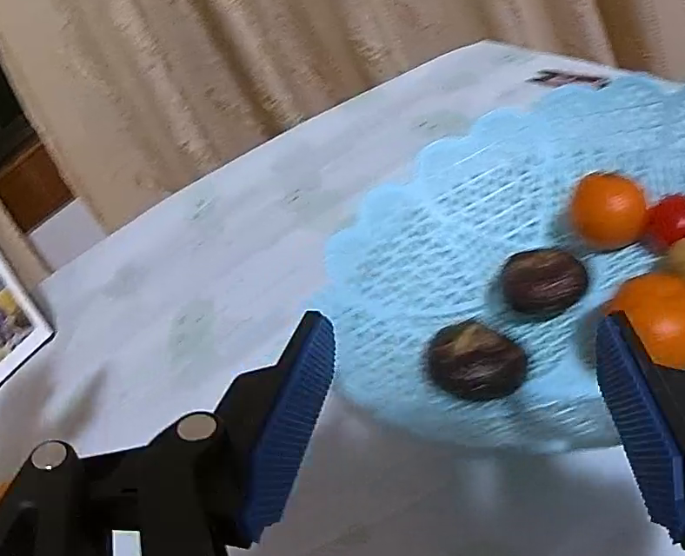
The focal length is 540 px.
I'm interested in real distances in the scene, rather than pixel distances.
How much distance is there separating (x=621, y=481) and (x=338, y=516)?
11.0 cm

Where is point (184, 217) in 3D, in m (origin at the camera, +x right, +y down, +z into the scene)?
(-0.180, -0.062, 0.584)

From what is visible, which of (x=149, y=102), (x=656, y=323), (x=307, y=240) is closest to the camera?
(x=656, y=323)

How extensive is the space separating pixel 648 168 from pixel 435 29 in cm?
69.3

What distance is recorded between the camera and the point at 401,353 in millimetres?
218

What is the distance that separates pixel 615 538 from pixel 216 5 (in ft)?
2.37

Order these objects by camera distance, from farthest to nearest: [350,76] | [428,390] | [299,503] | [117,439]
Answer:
[350,76] > [117,439] > [299,503] > [428,390]

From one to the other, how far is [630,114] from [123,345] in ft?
1.36

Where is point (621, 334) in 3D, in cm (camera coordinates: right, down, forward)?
(5.5, 1.3, 9.8)

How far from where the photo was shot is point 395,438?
0.22 meters

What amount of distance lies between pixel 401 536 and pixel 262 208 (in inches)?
14.43

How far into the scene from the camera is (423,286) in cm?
25.8

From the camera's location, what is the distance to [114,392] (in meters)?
0.38

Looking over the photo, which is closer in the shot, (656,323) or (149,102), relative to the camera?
(656,323)

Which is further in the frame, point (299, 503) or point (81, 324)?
point (81, 324)

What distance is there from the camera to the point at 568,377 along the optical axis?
0.19 metres

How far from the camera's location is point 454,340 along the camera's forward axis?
0.20 m

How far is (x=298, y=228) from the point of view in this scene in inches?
16.90

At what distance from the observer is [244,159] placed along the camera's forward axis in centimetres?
58.8

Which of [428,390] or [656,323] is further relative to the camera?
[428,390]

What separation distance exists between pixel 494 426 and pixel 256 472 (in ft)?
0.37

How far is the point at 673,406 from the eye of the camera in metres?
0.07

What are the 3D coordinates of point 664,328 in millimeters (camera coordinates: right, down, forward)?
(103, 20, 151)
